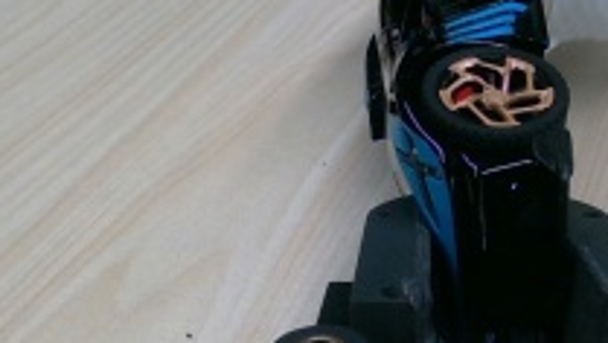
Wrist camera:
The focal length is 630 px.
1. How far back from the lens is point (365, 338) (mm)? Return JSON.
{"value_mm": 69}
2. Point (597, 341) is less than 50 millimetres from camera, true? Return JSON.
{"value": false}
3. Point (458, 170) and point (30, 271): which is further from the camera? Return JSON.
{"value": "point (30, 271)"}
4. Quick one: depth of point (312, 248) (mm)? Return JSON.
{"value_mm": 160}
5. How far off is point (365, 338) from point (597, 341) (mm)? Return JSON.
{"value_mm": 28}
